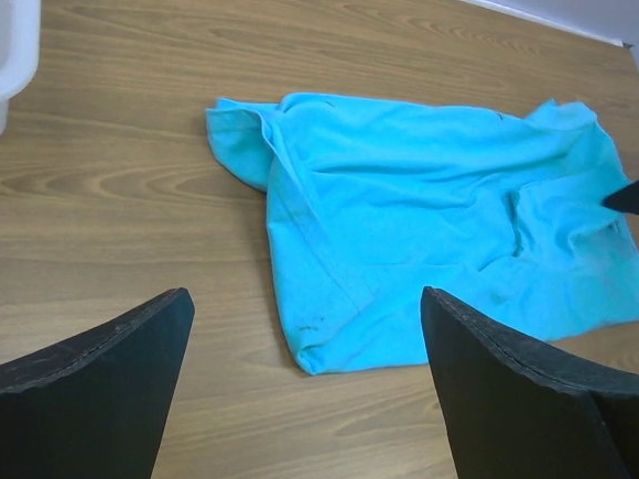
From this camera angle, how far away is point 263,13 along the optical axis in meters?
0.458

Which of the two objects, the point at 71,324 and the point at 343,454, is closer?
the point at 71,324

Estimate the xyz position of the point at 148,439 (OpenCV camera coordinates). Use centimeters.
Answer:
(-4.6, 5.4, 11.3)

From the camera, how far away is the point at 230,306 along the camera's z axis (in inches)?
13.37

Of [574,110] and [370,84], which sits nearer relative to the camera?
[370,84]

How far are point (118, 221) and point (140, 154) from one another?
0.203 ft

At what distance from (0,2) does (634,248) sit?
73.3 centimetres

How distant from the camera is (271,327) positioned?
346mm

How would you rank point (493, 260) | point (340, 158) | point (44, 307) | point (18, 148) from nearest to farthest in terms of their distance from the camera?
point (44, 307), point (18, 148), point (340, 158), point (493, 260)

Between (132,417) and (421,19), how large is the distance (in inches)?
23.26

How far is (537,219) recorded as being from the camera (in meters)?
0.500

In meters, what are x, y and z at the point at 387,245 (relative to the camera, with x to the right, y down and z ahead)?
(0.065, 0.005, 0.411)

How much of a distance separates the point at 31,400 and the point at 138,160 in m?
0.314

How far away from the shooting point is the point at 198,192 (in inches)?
14.25

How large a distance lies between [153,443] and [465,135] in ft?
1.525

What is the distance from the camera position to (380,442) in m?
0.348

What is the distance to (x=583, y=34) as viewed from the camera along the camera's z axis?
0.722 m

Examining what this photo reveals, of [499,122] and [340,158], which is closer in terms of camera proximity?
[340,158]

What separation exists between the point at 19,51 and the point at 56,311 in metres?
0.163

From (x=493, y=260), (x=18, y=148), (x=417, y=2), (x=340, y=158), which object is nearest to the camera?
(x=18, y=148)

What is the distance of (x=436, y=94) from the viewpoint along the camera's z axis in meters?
0.522

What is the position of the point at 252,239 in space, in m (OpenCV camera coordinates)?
(-0.056, 0.000, 0.366)

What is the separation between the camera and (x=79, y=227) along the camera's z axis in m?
0.317
